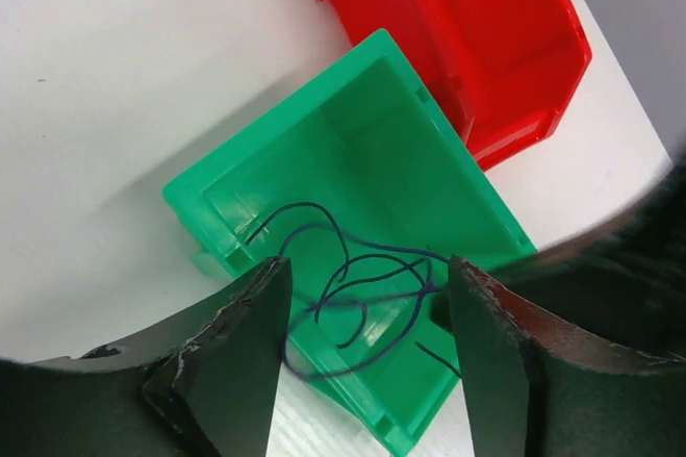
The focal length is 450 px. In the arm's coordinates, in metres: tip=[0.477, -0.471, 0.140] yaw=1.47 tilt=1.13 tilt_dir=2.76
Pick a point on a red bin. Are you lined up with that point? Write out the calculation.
Red bin: pixel (476, 14)
Where the gripper would land if it went straight down: (272, 277)
Offset right in the picture ≈ 0.130 m
Offset up in the picture ≈ 0.184 m
Picture right, in the arm's axes = (cos(yaw), sin(yaw)) = (cos(1.47), sin(1.47)) = (0.101, 0.995)
Picture up, in the arm's axes = (-sin(yaw), cos(yaw)) = (-0.995, 0.101)
Move = offset right * picture right + offset up * picture up = 0.130 * (0.101, 0.995) + 0.184 * (-0.995, 0.101) = (-0.170, 0.148) m
Target = tip + move = (0.477, -0.471) + (-0.170, 0.148) = (0.307, -0.323) m
Distance to move = sqrt((-0.170)^2 + 0.148^2) = 0.225 m
Lined up (within 0.02 m)? 0.225 >= 0.02, so no
